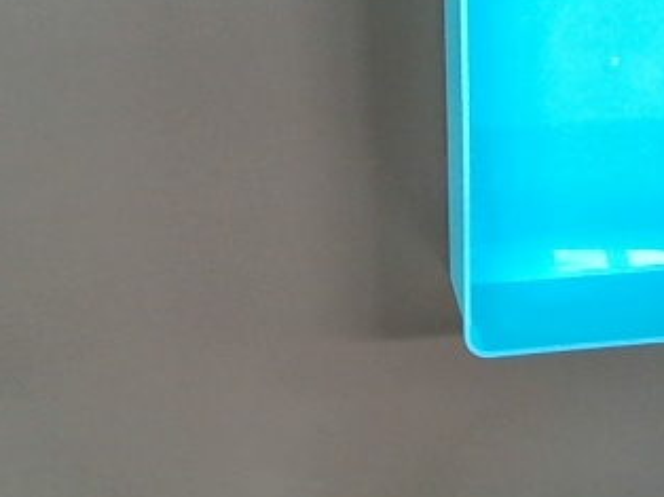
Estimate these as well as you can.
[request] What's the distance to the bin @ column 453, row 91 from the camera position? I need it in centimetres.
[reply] 50.5 cm.
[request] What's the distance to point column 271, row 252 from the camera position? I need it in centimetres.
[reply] 58.2 cm.
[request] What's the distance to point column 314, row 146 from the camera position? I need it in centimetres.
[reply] 56.2 cm.
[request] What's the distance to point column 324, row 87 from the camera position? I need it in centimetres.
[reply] 55.1 cm.
